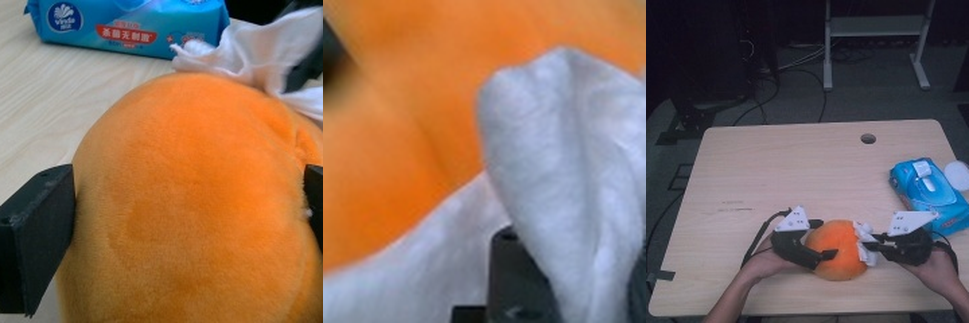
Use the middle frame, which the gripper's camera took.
> The crumpled white wipe near (621,190) — depth? No need to be exact.
4in.
> Checking: how far is the spot at (578,261) from the spot at (644,127)? No need to be exact.
1in.
> What's the range from the camera to the spot at (407,304)? No need to be exact.
4in.
> What is the true 3D distance from the spot at (410,81) to the crumpled white wipe near (621,190)? No need to be exact.
2in.
> which of the spot at (421,152) and the spot at (550,170) does the camera see from farther away
The spot at (421,152).
> Camera-to-spot at (521,215) range? No need to be exact.
3in.
> Depth of the spot at (644,127) from the viewer? No need to be exact.
4in.
